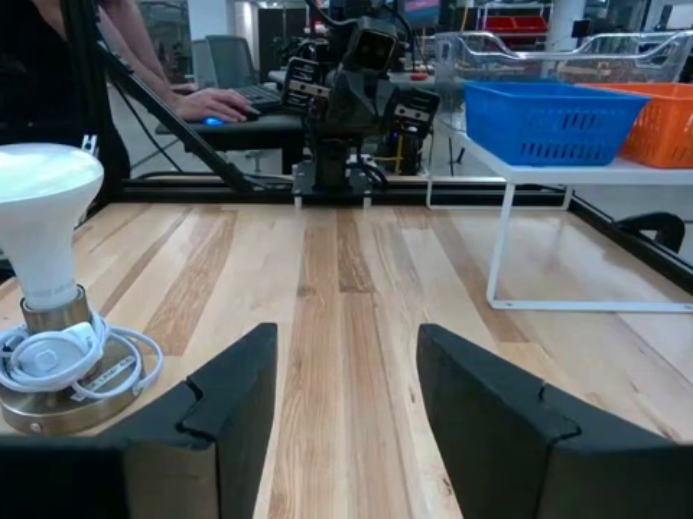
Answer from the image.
Out of point [403, 206] and the blue basket located at [542, 121], the one further from the camera is point [403, 206].
Between point [394, 346] and point [634, 234], the more distant from the lens is point [634, 234].
The distance from the camera to point [672, 104] is thirty-nine centimetres.
Point [389, 52] sits fifty-three centimetres from the camera.
From the viewpoint of this photo, point [612, 251] is sixty-one centimetres away.
